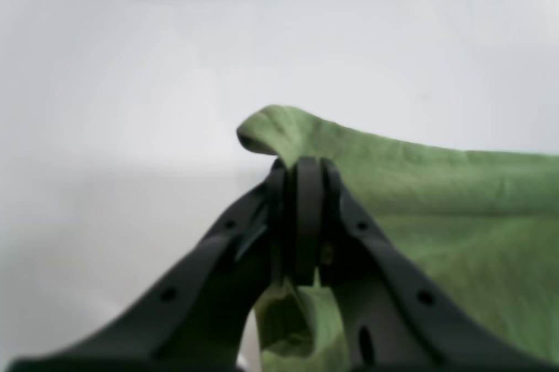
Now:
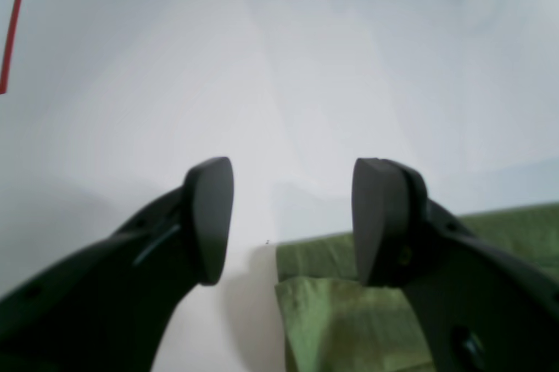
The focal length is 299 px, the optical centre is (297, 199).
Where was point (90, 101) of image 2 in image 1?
out of view
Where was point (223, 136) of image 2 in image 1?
[162, 239]
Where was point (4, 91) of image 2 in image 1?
out of view
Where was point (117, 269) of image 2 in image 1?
on the gripper
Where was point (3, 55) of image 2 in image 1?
out of view
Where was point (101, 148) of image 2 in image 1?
[1, 247]
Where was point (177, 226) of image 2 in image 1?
on the gripper
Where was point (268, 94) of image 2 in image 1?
[220, 191]
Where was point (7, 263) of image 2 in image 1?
out of view
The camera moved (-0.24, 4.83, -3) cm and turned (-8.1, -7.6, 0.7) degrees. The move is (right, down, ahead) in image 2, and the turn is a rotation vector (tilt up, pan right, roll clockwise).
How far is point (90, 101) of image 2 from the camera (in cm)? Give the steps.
Same point in image 1: out of view, so can't triangulate
Estimated depth ≈ 26.5 cm
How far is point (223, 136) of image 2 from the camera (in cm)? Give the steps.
Same point in image 1: (162, 239)
Lens distortion: small
Without the rotation = (162, 239) rotated by (8.1, 7.6, -0.7) degrees = (209, 197)
Parallax in y = 197 − 136 = 61 px
Pixels from centre = 197 − 199 = -2 px
Depth = (focal length × move down − pixels from centre × move ahead) / parallax = (299 × 4.83 − (-2) × (-3)) / 61 = (1444.17 − 6) / 61 = 1438.17 / 61 = 23.6 cm
